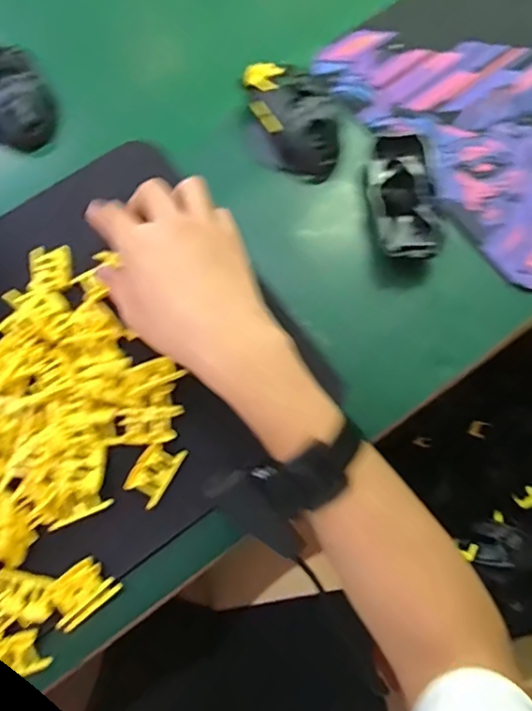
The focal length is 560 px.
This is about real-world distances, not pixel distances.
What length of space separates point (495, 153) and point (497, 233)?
7.8 cm

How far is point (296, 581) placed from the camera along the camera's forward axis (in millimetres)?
493

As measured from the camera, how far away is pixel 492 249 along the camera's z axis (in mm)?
468

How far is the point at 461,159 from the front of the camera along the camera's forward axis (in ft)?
1.598

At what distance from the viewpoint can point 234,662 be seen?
1.735ft

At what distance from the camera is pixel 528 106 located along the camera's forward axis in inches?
19.93

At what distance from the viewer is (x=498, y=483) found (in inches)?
32.09

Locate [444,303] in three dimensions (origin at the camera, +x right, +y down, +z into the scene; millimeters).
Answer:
(149, -43, 465)

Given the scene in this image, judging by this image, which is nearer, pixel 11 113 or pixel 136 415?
pixel 136 415

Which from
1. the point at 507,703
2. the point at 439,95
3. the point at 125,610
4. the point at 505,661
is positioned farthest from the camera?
the point at 439,95

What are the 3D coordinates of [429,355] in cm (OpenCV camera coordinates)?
(13.2, 0.0, 45.1)

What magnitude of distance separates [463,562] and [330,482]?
0.102 meters

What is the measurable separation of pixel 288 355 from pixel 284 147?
0.226 meters

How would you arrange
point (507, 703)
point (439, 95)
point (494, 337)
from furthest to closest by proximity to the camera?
point (439, 95)
point (494, 337)
point (507, 703)

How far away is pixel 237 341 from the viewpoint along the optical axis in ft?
1.094

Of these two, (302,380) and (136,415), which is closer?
(302,380)

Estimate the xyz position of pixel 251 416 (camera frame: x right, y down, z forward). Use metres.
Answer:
(-0.009, 0.037, 0.335)

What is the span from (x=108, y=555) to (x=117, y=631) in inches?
2.05

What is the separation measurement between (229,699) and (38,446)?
11.95 inches

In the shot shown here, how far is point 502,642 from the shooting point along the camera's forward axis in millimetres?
339

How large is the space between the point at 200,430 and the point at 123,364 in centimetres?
7.7

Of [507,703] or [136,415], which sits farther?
[136,415]

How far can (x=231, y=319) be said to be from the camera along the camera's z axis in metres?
0.334
